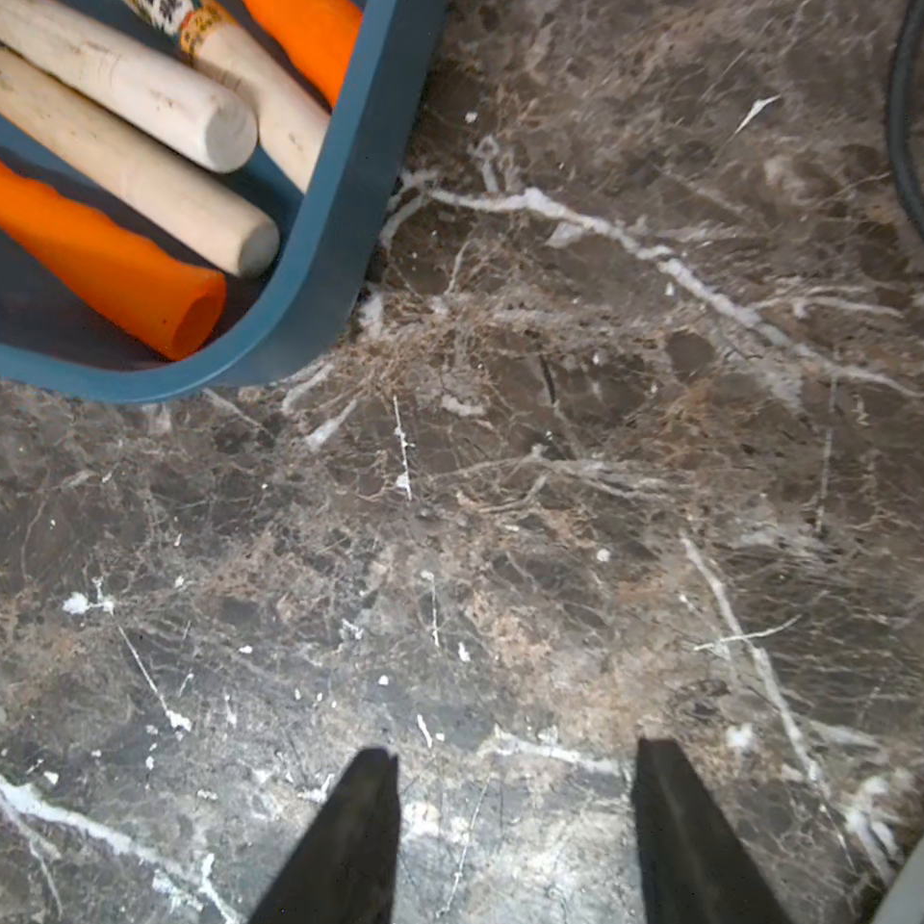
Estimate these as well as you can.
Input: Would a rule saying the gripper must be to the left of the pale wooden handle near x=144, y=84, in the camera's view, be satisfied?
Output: no
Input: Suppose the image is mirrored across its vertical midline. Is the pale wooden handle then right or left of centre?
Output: right
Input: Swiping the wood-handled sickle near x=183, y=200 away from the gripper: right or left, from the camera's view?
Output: left
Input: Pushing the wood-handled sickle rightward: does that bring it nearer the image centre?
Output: yes
